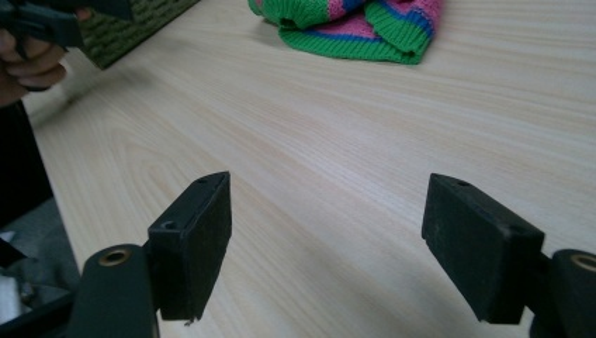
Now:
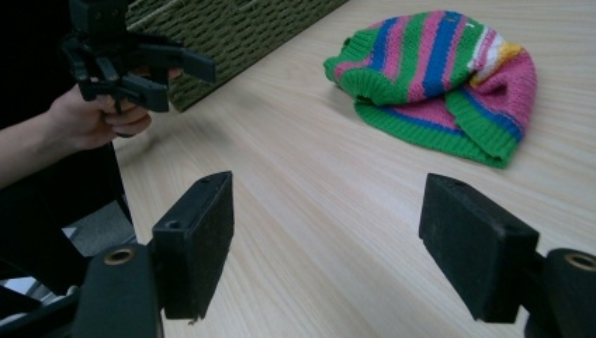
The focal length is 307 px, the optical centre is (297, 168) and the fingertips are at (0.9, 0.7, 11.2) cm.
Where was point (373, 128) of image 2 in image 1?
[297, 51]
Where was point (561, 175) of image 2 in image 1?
[467, 60]
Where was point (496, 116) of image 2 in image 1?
[408, 13]
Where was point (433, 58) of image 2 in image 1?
out of view
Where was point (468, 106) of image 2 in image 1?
[385, 14]
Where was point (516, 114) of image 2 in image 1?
[425, 7]
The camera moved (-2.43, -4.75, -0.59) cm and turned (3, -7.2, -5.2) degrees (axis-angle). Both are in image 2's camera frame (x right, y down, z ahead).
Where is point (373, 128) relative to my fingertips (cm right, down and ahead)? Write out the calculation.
Match in image 1: (297, 51)
Lens distortion: small
With the camera's turn undone = (297, 51) rotated by (-3, 7.2, 5.2) degrees = (345, 70)
Disparity in y = 70 − 128 = -58 px
Pixels from centre = 70 − 168 = -98 px
Depth = (focal length × move down − pixels from centre × move ahead) ÷ disparity = (307 × (-4.75) − (-98) × (-0.59)) ÷ (-58) = (-1458.25 − 57.82) ÷ (-58) = -1516.07 ÷ (-58) = 26.1 cm
Right of the camera = (x − centre x) × depth ÷ focal length = (373 − 297) × 26.1 ÷ 307 = 6.5 cm
Down from the camera = (y − centre y) × depth ÷ focal length = (128 − 168) × 26.1 ÷ 307 = -3.4 cm
Offset = (right, down, depth) − fingertips = (6.5, -3.4, 26.1) − (0.9, 0.7, 11.2) = (5.6, -4.1, 14.9) cm
If I closed now, would that point be between the fingertips? no
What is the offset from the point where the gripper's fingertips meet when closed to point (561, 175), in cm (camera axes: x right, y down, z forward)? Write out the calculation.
Match in image 1: (467, 60)
Lens distortion: small
With the camera's turn undone = (467, 60) rotated by (-3, 7.2, 5.2) degrees = (527, 88)
Disparity in y = 88 − 175 = -87 px
Pixels from centre = 88 − 168 = -80 px
Depth = (focal length × move down − pixels from centre × move ahead) ÷ disparity = (307 × (-4.75) − (-80) × (-0.59)) ÷ (-87) = (-1458.25 − 47.2) ÷ (-87) = -1505.45 ÷ (-87) = 17.3 cm
Right of the camera = (x − centre x) × depth ÷ focal length = (561 − 297) × 17.3 ÷ 307 = 14.9 cm
Down from the camera = (y − centre y) × depth ÷ focal length = (175 − 168) × 17.3 ÷ 307 = 0.4 cm
Offset = (right, down, depth) − fingertips = (14.9, 0.4, 17.3) − (0.9, 0.7, 11.2) = (14.0, -0.3, 6.1) cm
If I closed now, would that point be between the fingertips? no
